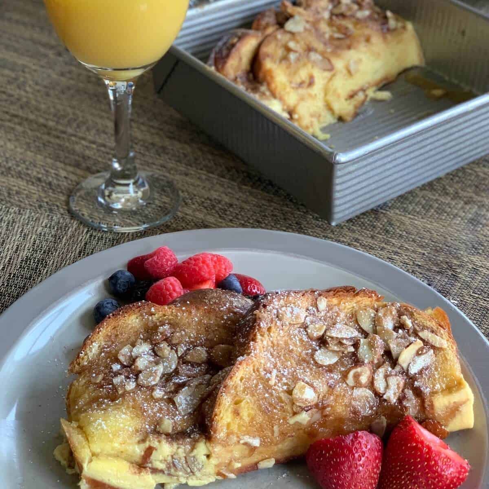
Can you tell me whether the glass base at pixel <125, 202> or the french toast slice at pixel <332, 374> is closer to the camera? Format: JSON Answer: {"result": "french toast slice"}
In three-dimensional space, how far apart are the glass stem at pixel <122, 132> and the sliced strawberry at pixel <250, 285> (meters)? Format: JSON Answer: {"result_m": 0.155}
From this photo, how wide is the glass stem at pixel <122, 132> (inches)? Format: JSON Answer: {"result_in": 0.4}
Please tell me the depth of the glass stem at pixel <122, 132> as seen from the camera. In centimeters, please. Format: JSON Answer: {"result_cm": 65.9}
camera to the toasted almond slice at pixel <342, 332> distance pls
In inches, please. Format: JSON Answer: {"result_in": 19.5}
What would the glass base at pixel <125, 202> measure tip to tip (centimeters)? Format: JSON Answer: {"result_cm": 7.1}
